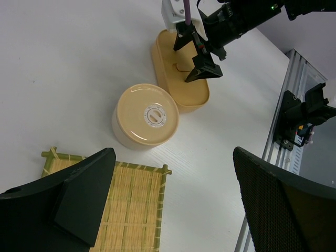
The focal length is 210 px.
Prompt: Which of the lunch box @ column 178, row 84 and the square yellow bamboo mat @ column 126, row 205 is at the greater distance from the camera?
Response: the lunch box

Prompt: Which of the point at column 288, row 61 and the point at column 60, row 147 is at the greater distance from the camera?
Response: the point at column 288, row 61

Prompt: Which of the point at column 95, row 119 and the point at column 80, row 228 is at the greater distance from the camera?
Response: the point at column 95, row 119

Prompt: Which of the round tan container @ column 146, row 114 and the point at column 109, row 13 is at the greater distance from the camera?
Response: the point at column 109, row 13

